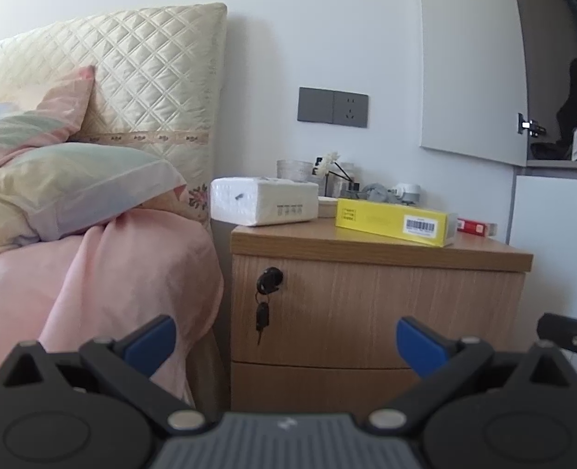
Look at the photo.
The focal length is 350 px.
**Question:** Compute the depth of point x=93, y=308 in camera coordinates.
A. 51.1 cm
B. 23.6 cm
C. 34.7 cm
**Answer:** B.

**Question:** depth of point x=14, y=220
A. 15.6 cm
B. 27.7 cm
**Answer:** B.

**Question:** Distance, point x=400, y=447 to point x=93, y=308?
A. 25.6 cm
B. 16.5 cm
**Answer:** A.

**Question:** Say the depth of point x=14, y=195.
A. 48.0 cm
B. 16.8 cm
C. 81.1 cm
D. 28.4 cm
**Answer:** D.

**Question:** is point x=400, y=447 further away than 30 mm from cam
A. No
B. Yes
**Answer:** B.

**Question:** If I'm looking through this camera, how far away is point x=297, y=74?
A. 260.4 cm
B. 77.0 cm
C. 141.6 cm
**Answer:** B.

